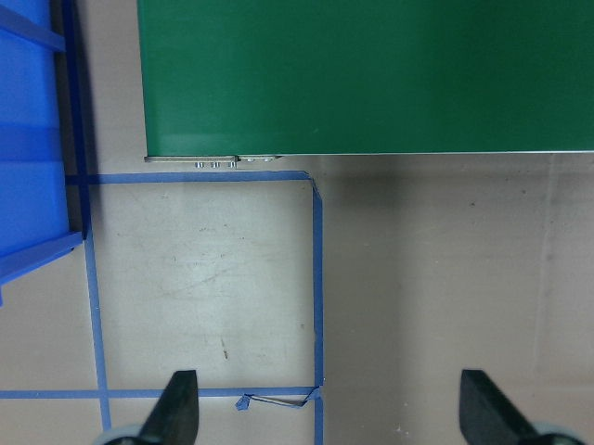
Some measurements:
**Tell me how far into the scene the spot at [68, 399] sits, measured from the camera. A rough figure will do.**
0.48 meters

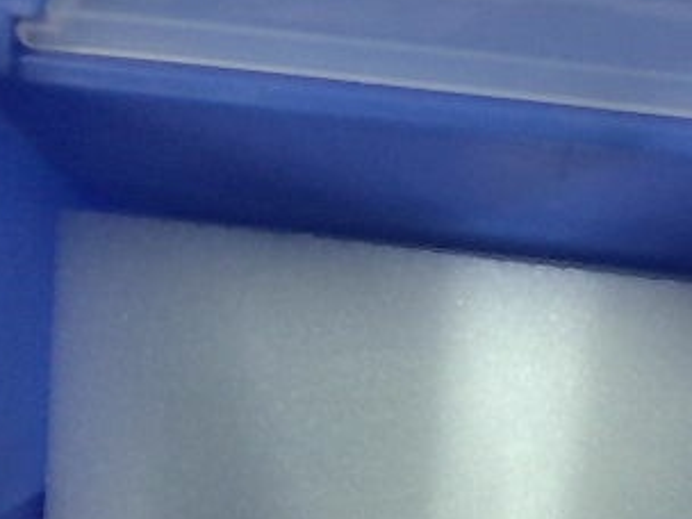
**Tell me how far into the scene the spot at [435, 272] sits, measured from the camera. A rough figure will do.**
0.19 meters

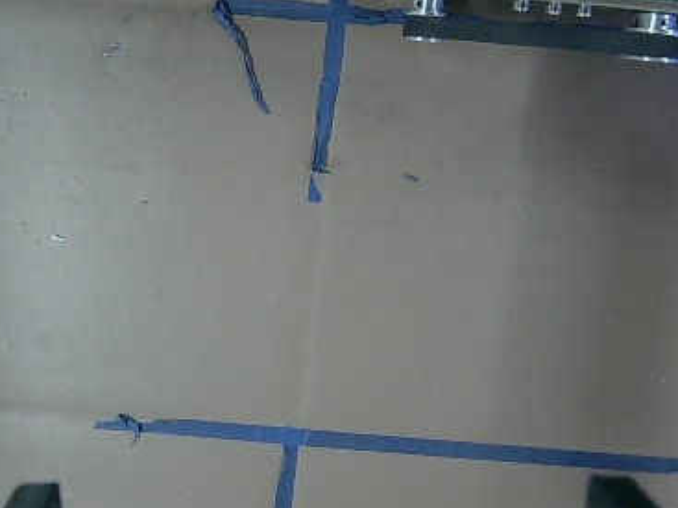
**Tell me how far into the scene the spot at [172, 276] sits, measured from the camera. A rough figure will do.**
0.47 meters

